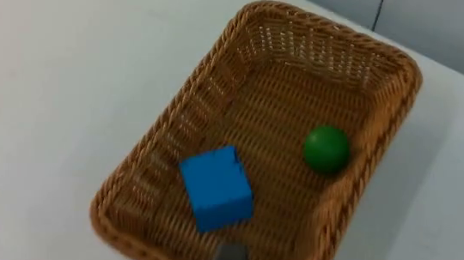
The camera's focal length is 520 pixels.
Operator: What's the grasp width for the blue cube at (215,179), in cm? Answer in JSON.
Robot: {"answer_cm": 4.9}
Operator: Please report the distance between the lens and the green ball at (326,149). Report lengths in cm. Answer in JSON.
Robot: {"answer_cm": 46.7}
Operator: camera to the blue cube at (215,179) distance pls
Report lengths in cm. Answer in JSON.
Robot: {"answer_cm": 43.0}
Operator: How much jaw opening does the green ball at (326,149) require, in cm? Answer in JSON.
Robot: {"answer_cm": 4.1}
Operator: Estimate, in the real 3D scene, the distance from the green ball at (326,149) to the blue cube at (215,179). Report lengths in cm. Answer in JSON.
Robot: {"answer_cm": 10.7}
